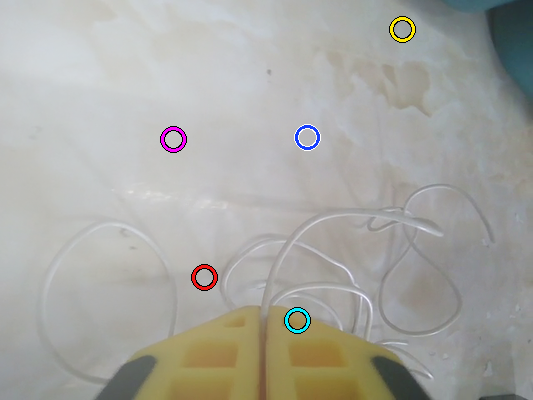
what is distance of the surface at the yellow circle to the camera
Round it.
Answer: 0.17 m.
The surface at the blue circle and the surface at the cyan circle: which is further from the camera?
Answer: The surface at the blue circle.
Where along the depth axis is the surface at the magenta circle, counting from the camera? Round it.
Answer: 0.11 m.
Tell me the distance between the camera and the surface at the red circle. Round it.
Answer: 0.12 m.
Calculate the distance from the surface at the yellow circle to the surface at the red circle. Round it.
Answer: 0.16 m.
